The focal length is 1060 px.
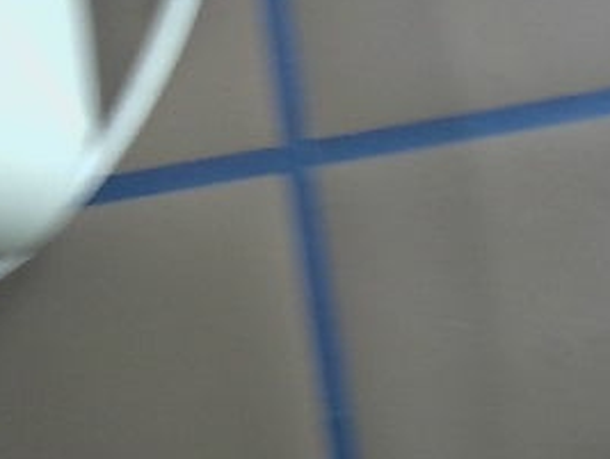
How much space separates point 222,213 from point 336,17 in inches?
3.18

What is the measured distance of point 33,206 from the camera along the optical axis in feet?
1.070

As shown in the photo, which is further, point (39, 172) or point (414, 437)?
point (414, 437)

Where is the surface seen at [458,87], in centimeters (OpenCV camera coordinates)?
(5.5, -5.0, 37.8)

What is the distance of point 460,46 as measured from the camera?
0.379m

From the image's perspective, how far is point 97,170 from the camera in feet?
1.241

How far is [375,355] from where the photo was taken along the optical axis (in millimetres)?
376

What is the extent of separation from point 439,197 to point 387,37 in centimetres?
6.0

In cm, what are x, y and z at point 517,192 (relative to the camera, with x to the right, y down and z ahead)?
(7.6, -1.3, 37.5)

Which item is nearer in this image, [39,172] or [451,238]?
[39,172]

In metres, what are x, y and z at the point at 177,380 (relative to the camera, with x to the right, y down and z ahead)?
(-0.045, 0.054, 0.380)

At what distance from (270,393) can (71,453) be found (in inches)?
2.90

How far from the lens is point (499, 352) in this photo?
373mm

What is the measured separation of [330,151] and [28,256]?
0.370 feet

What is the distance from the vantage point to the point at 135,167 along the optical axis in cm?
38.4

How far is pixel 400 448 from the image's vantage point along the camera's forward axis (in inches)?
14.73

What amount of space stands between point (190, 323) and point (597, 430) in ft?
0.492

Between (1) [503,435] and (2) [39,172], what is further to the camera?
(1) [503,435]

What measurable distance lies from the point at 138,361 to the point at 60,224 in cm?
5.6

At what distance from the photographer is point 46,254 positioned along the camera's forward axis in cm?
38.5

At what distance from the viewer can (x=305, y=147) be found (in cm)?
38.1
